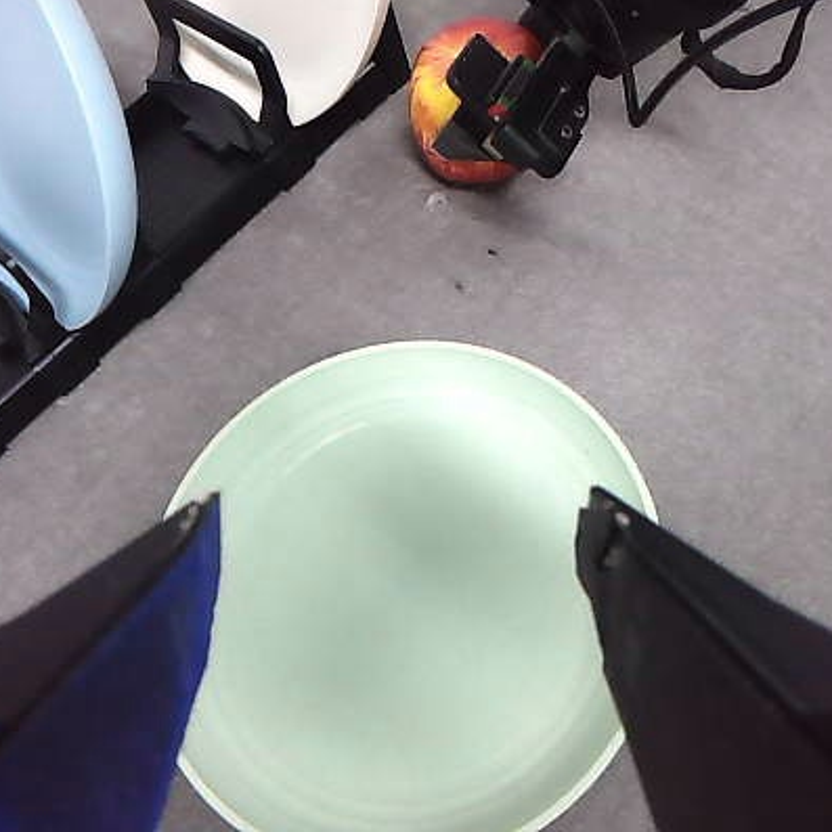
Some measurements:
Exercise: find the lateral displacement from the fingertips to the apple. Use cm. 1.1 to the right
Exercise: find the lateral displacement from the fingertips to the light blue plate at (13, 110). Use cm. 18.8 to the left
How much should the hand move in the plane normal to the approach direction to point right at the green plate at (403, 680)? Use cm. 0.0 to the right and 17.8 down
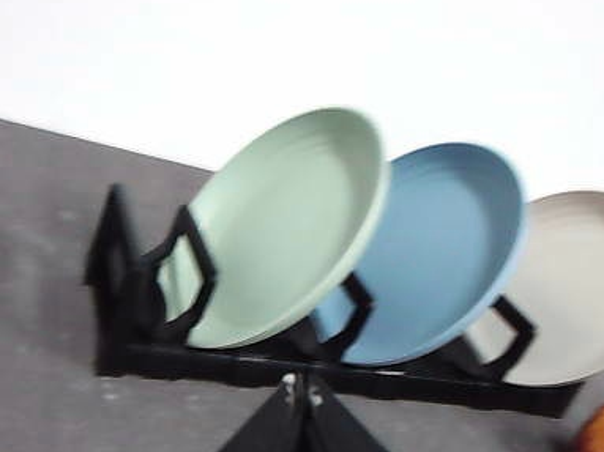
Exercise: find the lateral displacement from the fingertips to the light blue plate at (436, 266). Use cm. 10.1 to the right
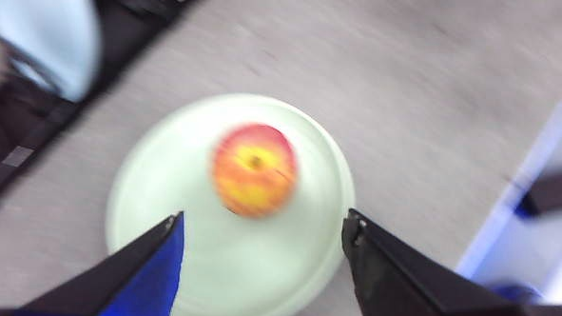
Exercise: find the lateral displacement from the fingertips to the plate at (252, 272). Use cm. 1.0 to the left
